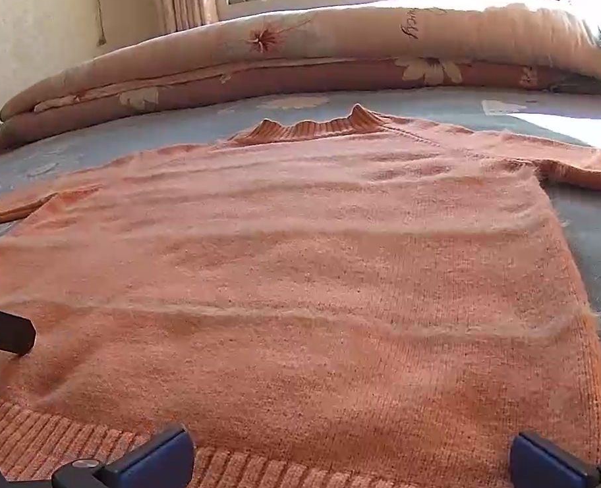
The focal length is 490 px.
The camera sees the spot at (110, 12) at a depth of 100.9 in.
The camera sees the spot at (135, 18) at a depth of 105.1 in.
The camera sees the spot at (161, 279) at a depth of 10.9 in.
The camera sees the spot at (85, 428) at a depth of 6.8 in.
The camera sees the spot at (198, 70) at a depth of 45.9 in.
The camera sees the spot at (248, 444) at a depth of 6.0 in.
